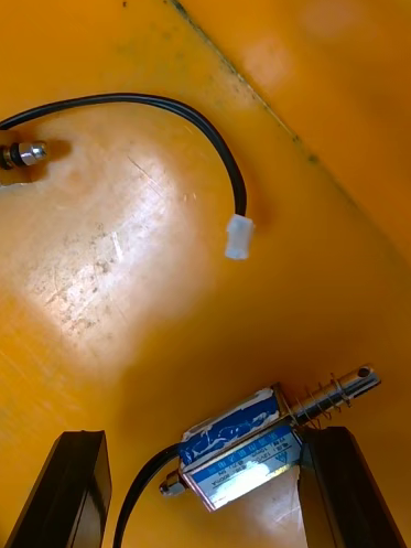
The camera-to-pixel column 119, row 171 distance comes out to 4.3 in.
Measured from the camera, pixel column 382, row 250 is 4.3 in away.
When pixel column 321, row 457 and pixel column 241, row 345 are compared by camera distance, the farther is pixel column 241, row 345.
